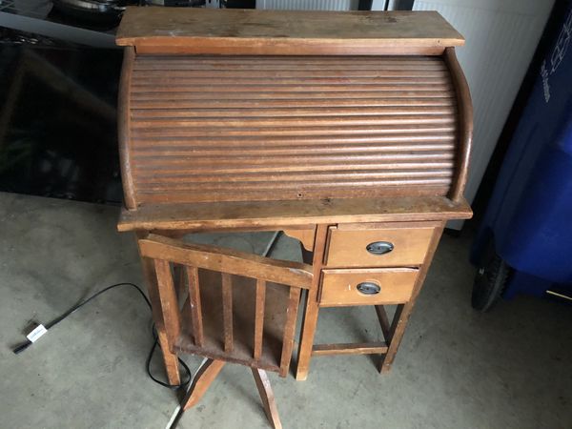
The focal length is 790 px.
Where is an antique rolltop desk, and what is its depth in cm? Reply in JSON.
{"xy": [300, 145], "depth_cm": 158.6}
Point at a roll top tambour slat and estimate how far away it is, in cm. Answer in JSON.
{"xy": [289, 127], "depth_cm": 158.3}
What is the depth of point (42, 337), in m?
2.106
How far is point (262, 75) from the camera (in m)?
1.607
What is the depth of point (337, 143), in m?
1.593
